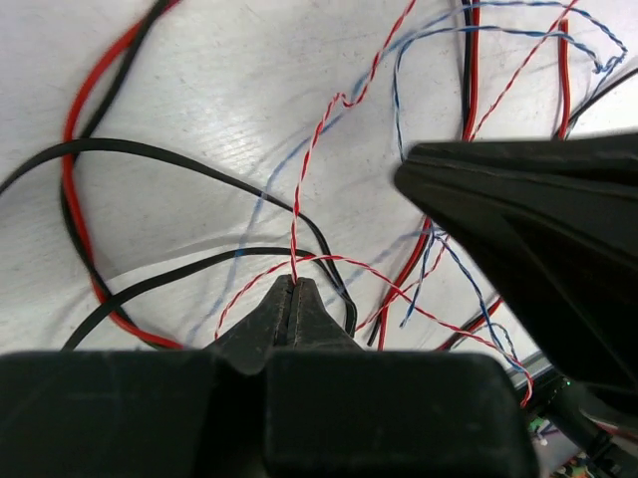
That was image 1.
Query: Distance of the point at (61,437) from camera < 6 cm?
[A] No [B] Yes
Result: [B] Yes
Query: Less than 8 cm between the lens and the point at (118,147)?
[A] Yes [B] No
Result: [B] No
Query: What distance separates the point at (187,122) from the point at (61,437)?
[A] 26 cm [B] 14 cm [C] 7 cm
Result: [B] 14 cm
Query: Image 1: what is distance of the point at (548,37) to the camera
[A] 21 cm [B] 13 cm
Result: [A] 21 cm
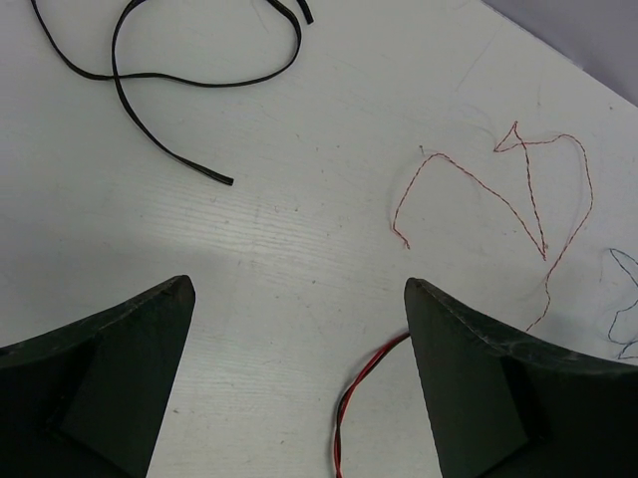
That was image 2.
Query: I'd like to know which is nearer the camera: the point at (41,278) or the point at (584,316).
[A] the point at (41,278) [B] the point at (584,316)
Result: [A] the point at (41,278)
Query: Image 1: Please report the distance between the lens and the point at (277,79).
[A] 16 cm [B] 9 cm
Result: [A] 16 cm
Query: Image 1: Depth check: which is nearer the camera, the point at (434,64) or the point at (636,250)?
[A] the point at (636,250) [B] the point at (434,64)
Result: [A] the point at (636,250)
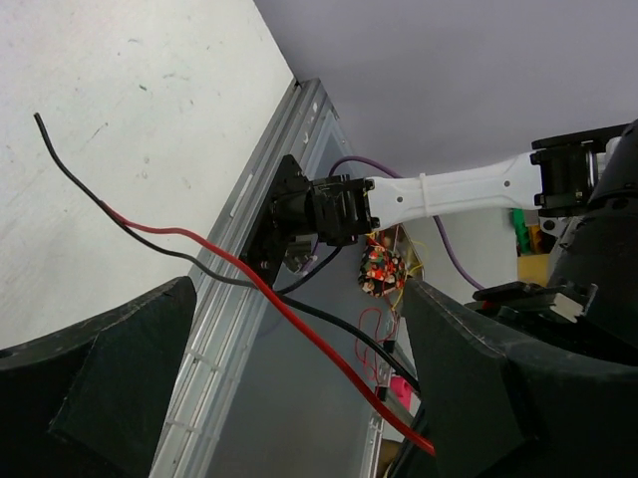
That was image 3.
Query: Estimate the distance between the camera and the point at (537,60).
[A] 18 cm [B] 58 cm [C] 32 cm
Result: [B] 58 cm
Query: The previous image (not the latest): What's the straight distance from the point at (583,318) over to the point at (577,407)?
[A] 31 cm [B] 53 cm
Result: [B] 53 cm
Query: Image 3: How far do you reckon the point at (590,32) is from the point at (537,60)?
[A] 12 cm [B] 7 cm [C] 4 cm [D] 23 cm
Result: [B] 7 cm
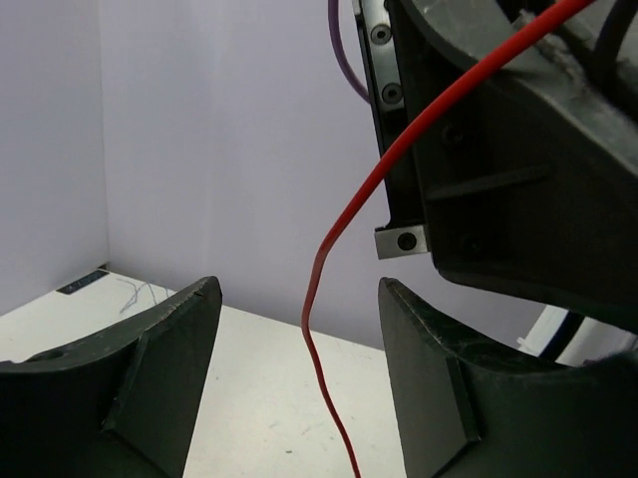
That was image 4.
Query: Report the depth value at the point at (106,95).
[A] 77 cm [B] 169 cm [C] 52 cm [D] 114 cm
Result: [A] 77 cm
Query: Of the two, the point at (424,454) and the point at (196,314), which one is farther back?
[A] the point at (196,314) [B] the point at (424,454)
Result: [A] the point at (196,314)
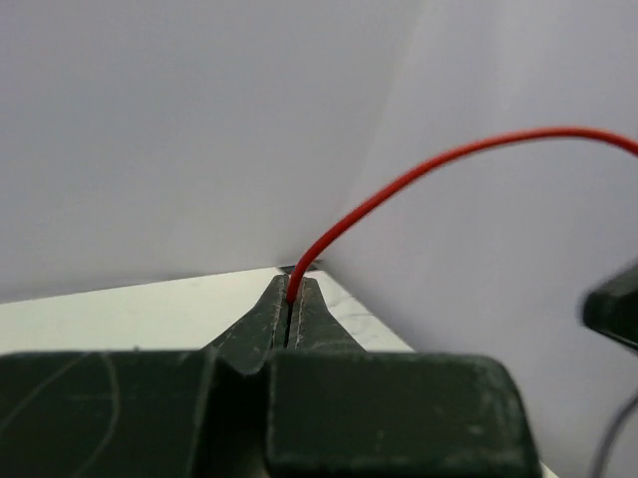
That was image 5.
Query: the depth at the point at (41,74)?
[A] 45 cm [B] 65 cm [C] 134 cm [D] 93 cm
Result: [A] 45 cm
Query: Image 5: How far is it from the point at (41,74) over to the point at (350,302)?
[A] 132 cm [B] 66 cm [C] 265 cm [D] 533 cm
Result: [B] 66 cm
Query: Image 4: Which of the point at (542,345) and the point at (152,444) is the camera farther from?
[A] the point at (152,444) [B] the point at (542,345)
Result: [B] the point at (542,345)
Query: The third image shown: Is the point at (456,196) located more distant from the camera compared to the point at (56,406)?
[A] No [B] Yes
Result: [B] Yes
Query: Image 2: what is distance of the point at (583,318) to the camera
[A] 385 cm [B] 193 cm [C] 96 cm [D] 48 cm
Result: [D] 48 cm
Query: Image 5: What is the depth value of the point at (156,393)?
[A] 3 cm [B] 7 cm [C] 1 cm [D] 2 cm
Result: [A] 3 cm
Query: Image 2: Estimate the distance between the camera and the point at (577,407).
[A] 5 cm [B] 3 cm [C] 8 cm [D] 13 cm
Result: [A] 5 cm
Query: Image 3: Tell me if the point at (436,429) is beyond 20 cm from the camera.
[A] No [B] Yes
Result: [A] No
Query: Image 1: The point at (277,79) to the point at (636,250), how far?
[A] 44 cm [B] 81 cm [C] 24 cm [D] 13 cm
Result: [D] 13 cm
